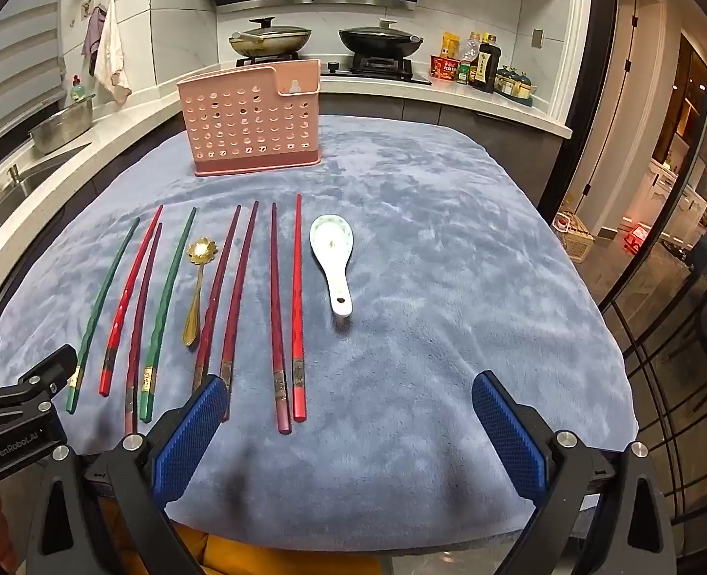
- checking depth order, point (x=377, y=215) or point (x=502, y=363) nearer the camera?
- Point (x=502, y=363).
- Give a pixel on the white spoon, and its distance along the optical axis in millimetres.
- (x=331, y=257), 246 mm
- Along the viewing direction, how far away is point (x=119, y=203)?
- About 326 mm.
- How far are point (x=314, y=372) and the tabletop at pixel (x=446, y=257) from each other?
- About 154 mm.
